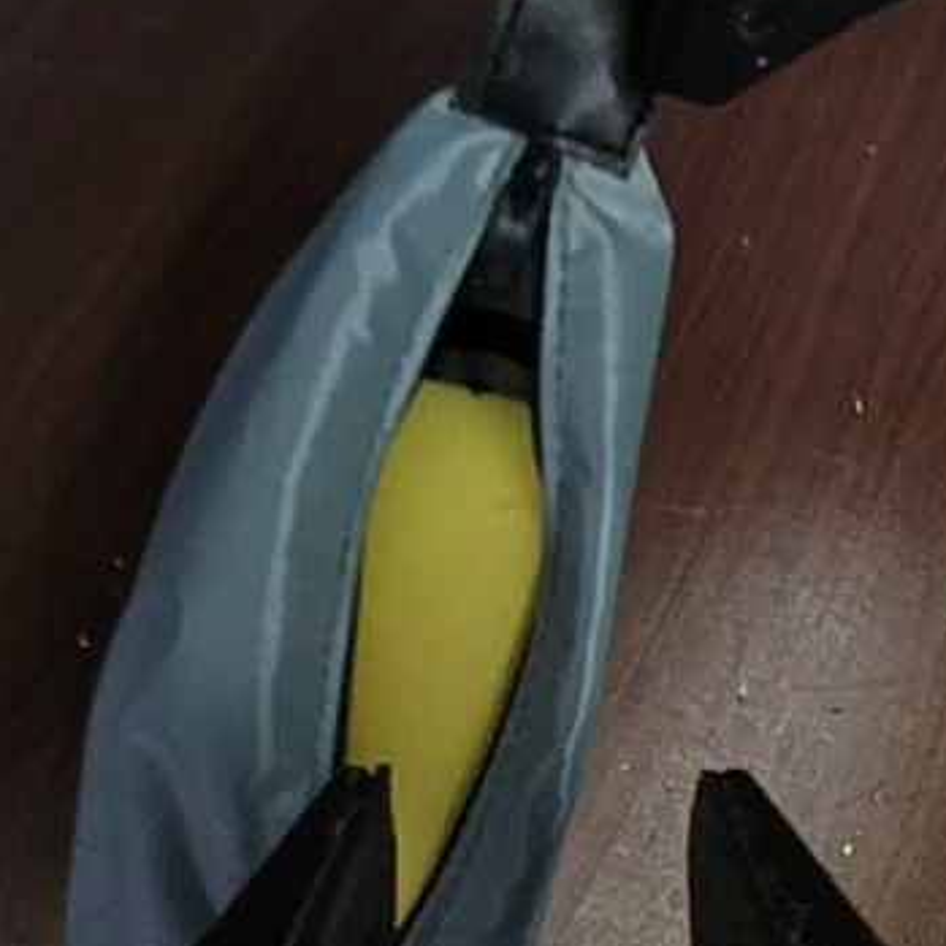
Sorting the grey pouch located at (x=223, y=681) and the yellow sponge located at (x=459, y=510) by pixel row counted from the top, smallest first, which ends up first in the list: the yellow sponge located at (x=459, y=510) or the grey pouch located at (x=223, y=681)?
Answer:
The yellow sponge.
Rotate the picture so its right edge becomes the top. Is the grey pouch located at (x=223, y=681) now above or below the yellow sponge located at (x=459, y=510)?
Answer:
Below.
If the grey pouch located at (x=223, y=681) stays put and the yellow sponge located at (x=459, y=510) is nudged so they separate, which way is the yellow sponge located at (x=459, y=510) nudged, left or right, as the camera sees it?
Answer:
Right.
Measuring distance in pixels from the image's bottom edge, which of the grey pouch located at (x=223, y=681) or the yellow sponge located at (x=459, y=510) is closer?
Answer:
The grey pouch.
